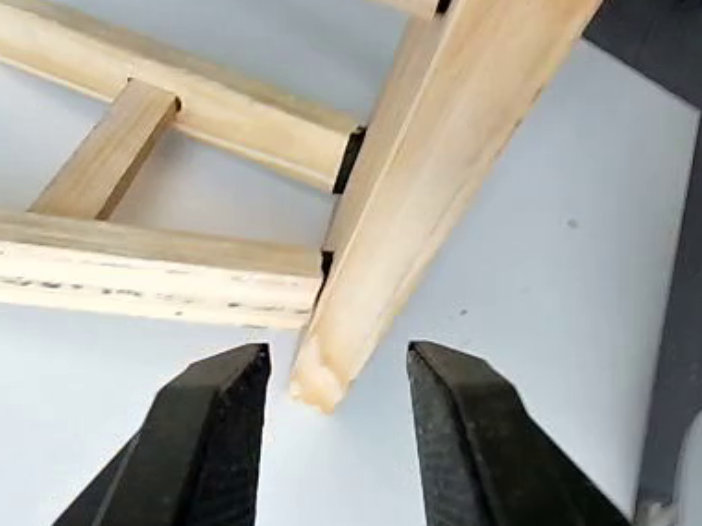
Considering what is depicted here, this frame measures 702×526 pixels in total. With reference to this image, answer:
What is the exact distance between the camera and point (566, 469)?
6.4cm

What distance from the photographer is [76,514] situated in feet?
0.192

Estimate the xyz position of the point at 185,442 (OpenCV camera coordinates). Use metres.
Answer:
(-0.020, 0.021, 0.064)

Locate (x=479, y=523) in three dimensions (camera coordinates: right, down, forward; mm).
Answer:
(14, 29, 60)

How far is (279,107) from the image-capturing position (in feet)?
1.023

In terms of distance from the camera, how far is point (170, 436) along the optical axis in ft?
0.212

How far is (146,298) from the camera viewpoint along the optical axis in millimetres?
217

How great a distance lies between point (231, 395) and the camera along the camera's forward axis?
7.5 cm

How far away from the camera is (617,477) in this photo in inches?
11.64

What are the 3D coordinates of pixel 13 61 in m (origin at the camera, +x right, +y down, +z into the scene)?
(-0.189, -0.112, 0.318)

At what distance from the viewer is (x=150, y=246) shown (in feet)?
0.671

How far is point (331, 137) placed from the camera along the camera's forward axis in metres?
0.313
